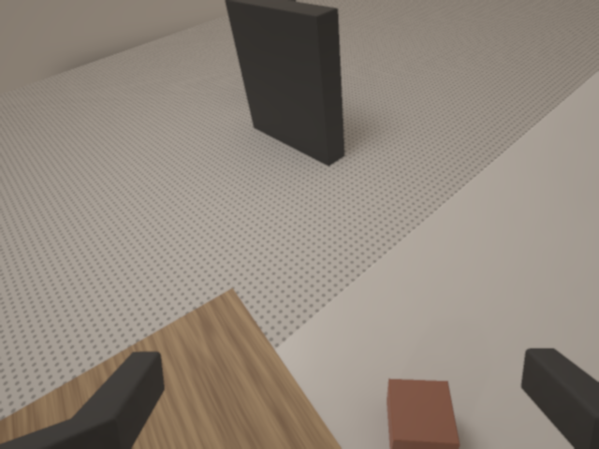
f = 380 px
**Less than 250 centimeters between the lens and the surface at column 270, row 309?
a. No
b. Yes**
b

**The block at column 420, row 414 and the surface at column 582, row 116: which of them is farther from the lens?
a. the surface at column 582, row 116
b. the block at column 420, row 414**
a

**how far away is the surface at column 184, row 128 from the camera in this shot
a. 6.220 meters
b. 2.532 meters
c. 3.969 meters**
b

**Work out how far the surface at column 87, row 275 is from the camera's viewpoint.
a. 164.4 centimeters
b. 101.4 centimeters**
a

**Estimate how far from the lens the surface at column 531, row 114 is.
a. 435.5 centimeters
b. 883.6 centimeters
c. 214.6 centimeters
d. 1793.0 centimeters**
c

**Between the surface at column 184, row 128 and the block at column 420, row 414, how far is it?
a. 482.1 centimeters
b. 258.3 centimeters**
b

